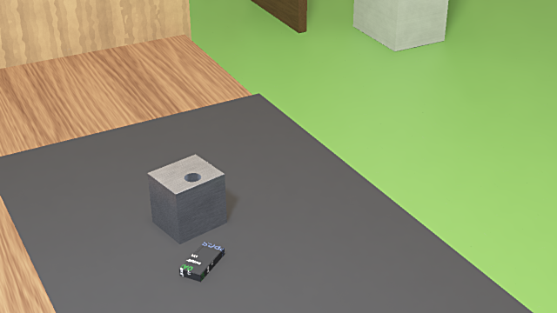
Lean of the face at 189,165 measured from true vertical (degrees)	90
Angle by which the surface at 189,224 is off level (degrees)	90
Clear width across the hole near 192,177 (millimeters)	19
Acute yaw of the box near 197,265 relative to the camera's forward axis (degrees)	25
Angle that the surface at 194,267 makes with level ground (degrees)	1
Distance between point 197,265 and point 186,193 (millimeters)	82
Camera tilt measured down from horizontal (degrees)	30
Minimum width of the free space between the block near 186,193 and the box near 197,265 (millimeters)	25
